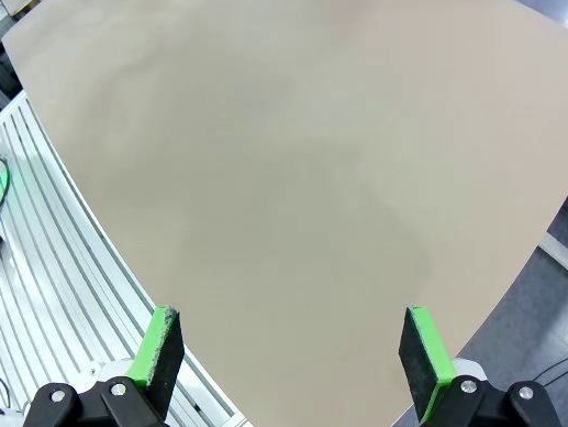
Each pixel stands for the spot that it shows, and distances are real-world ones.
The straight-line distance between pixel 268,87 and pixel 367,57 is 12 centimeters.
Seen from the camera, pixel 410,73 lies at a depth of 41 centimeters.
Measured from the camera, the closer of pixel 367,57 and pixel 365,313 is pixel 365,313.
